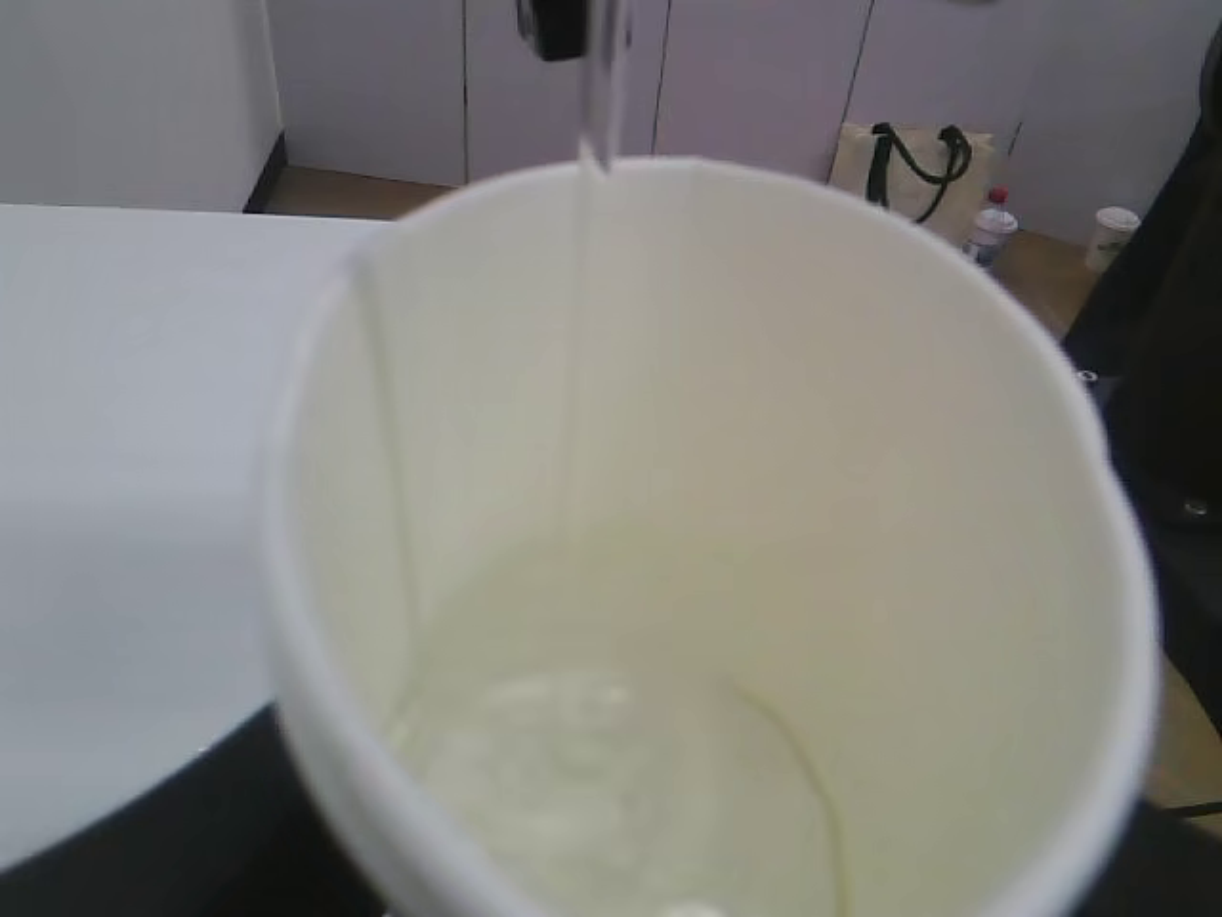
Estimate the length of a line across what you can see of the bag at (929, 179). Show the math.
Real size ≈ 33.0 cm
Edge pixels: (834, 159), (985, 192)
Apparent size = √((985 − 834)² + (192 − 159)²) = 155 px
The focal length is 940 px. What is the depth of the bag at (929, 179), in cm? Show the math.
Distance = focal length × real size / apparent size = 940 × 33.0 / 155 = 200.1 cm
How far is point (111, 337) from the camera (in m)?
0.367
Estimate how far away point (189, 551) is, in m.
0.286
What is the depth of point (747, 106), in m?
1.901
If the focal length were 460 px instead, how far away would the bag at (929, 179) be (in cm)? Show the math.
Distance = focal length × real size / apparent size = 460 × 33.0 / 155 = 97.9 cm
